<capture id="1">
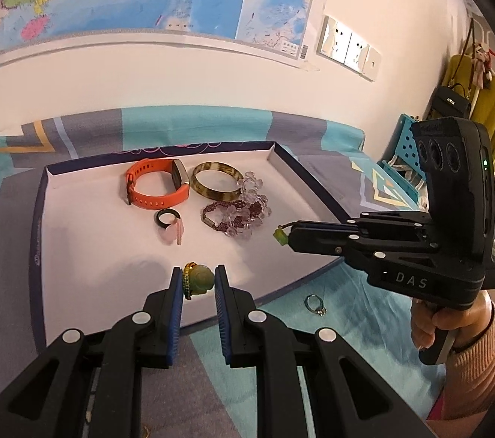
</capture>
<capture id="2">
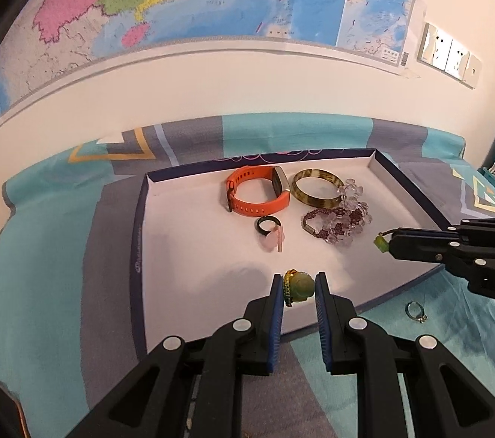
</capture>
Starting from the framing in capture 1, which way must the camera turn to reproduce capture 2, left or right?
left

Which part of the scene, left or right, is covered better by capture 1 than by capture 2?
right

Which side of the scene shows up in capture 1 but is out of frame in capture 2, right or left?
right

